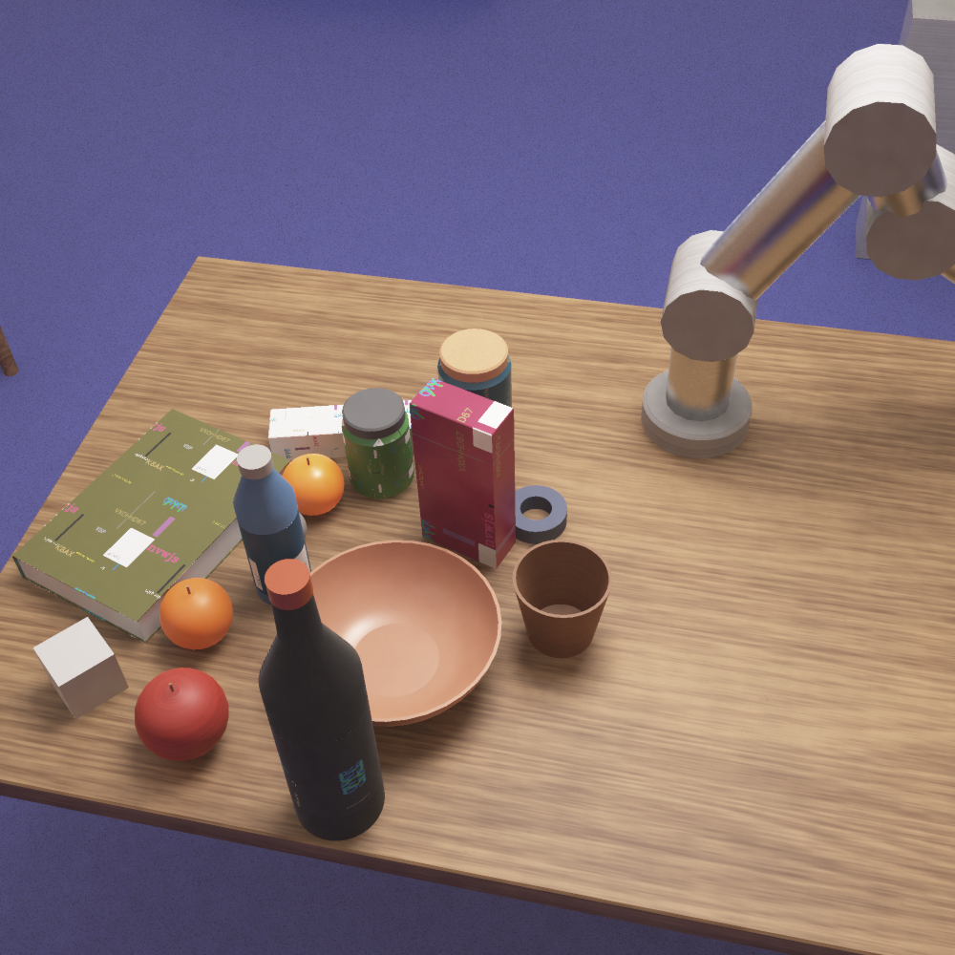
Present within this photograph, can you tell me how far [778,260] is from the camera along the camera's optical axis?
1097mm

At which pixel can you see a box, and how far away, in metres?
[465, 471], 1.097 metres

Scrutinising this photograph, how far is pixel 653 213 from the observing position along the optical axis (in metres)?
2.61

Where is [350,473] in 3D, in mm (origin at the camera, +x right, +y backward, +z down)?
(-130, -1236, -4)

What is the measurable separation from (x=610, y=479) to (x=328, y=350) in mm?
381

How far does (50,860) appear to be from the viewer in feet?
5.34

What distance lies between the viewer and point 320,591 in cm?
111.9

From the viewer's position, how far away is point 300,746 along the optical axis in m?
0.88

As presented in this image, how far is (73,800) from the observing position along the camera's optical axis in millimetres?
1032

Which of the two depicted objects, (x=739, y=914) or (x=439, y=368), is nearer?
(x=739, y=914)

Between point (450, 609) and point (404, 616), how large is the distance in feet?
0.15

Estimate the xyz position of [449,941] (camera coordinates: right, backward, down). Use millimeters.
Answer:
(-36, -1535, 592)

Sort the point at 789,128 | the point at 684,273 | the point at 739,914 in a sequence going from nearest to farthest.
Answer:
the point at 739,914
the point at 684,273
the point at 789,128

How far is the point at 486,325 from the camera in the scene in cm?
143.3

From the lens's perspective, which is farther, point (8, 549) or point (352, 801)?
point (8, 549)

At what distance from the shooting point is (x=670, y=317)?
3.781ft

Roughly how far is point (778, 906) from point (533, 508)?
0.46m

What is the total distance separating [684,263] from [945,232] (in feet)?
0.78

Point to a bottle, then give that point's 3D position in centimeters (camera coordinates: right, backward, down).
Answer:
(266, 516), at (-18.6, -106.3, 3.4)
